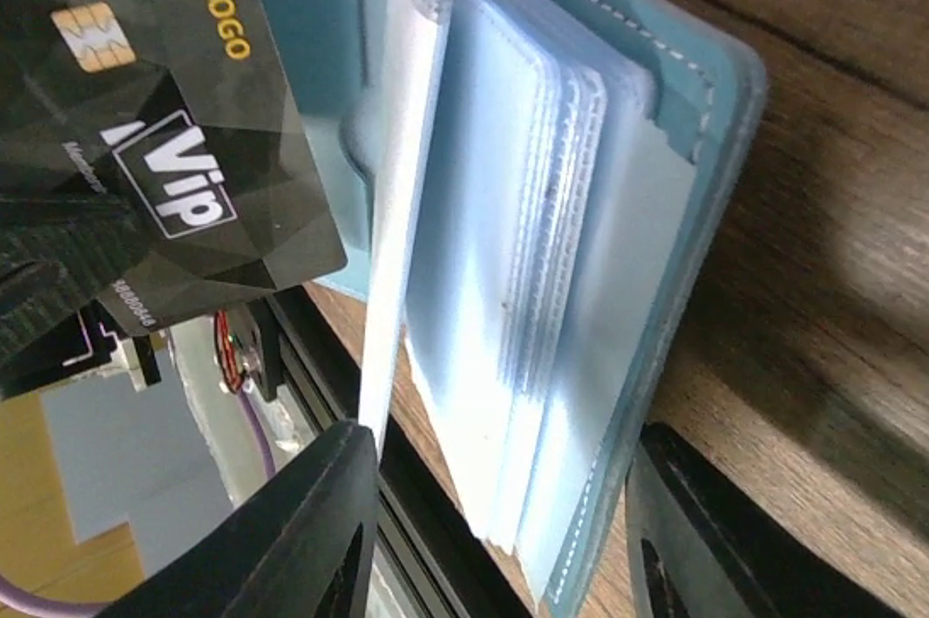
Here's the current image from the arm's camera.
Prompt: If this photo were rotated 90 degrees clockwise, would the dark card marked LOGO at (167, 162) end up nearer the top or bottom?
Response: top

Prompt: In a left-right mirrored copy of this photo, which side shows the dark card marked LOGO, left or right?
Response: right

